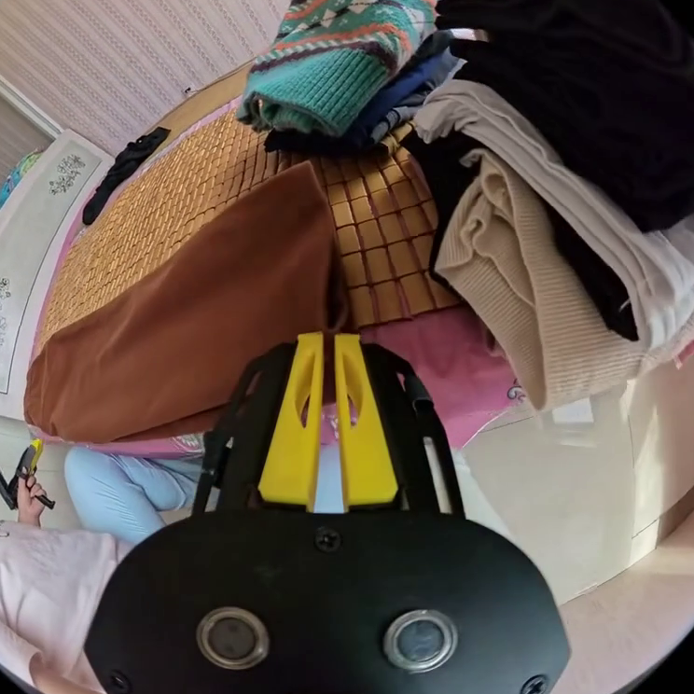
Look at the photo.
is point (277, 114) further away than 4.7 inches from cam yes
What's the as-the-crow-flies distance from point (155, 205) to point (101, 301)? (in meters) About 0.270 meters.
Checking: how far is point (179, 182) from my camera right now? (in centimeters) Somewhere near 46.9 centimeters.
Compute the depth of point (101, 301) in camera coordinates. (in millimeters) The camera is 428 millimeters from point (101, 301).
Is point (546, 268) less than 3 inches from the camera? no
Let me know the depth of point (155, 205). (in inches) Point (155, 205) sits about 18.9 inches away.
